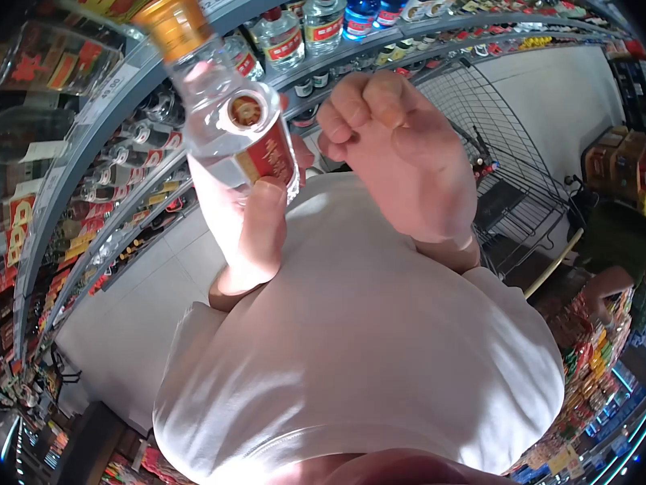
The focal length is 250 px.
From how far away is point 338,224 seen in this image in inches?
14.06

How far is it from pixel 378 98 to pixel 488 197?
3.286 feet

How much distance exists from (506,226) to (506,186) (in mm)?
219

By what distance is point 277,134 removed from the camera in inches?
4.54

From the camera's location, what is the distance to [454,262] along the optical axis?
0.944 ft

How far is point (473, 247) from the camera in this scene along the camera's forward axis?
0.306 metres

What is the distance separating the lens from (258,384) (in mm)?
180

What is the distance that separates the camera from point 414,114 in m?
0.130

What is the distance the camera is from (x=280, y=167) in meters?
0.134

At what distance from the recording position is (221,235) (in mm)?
173

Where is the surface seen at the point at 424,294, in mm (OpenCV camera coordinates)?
(101, 51, 229)

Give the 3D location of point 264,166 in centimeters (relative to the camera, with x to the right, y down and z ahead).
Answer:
(-3.0, -3.9, 12.2)

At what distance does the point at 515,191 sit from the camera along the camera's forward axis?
30.59 inches

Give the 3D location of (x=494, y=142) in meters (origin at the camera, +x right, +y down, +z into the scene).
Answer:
(0.741, -0.429, 0.818)
